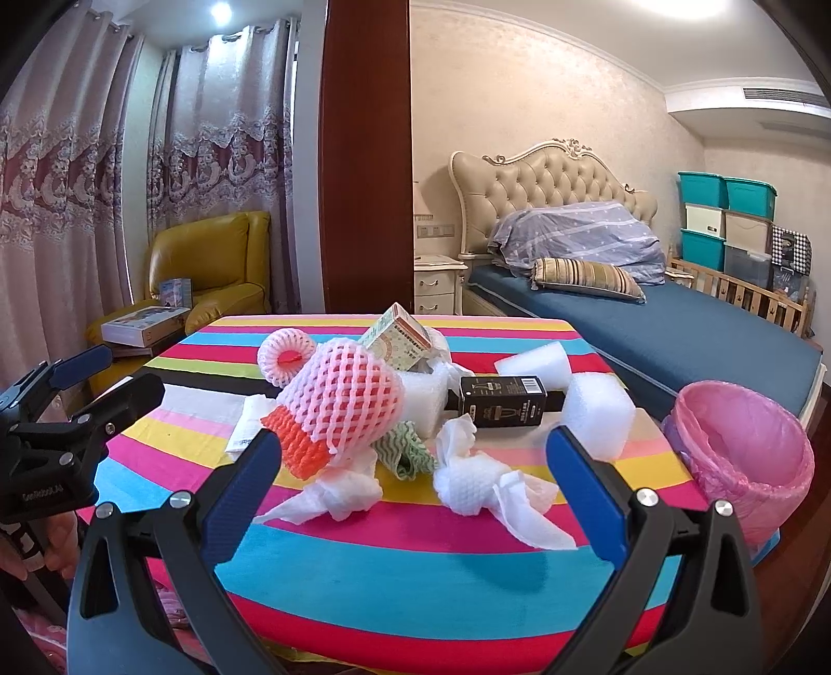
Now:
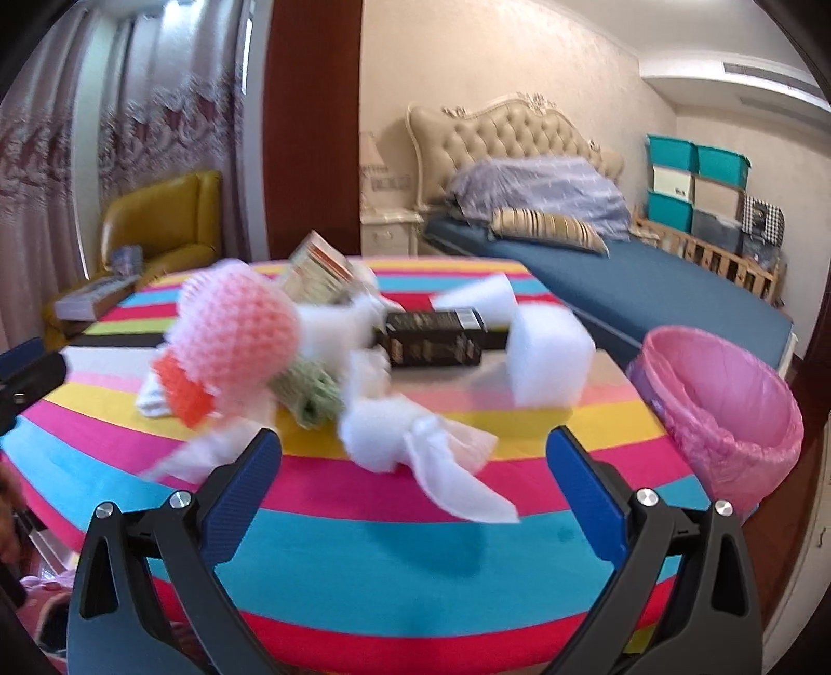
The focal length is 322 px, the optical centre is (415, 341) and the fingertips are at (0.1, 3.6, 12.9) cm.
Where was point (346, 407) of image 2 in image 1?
[438, 463]
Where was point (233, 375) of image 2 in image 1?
[350, 437]
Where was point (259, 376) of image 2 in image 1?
[371, 438]
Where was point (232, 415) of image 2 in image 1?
[340, 468]
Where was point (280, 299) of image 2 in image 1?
[390, 374]
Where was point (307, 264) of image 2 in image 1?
[391, 332]
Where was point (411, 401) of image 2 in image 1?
[492, 458]
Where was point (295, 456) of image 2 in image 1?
[391, 501]
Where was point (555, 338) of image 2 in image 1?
[604, 405]
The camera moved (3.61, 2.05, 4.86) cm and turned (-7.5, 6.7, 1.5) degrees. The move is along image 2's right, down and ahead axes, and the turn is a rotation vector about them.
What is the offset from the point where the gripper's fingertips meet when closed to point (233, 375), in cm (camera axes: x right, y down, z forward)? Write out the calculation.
Same point in image 1: (350, 437)
Lens distortion: too large to triangulate
Depth by eye ≈ 17.7 cm
Right of the camera ≈ -11.3 cm
Down from the camera ≈ 2.1 cm
From the fingertips = (right, down, depth) - fingertips = (-11.3, 2.1, 17.7) - (0.1, 3.6, 12.9) = (-11.4, -1.5, 4.8) cm
Between the fingers? no
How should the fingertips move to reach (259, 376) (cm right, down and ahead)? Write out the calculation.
Same point in image 1: (371, 438)
Lens distortion: too large to triangulate
Depth by eye ≈ 19.0 cm
Right of the camera ≈ -10.1 cm
Down from the camera ≈ 2.2 cm
From the fingertips = (right, down, depth) - fingertips = (-10.1, 2.2, 19.0) - (0.1, 3.6, 12.9) = (-10.2, -1.4, 6.1) cm
Between the fingers? no
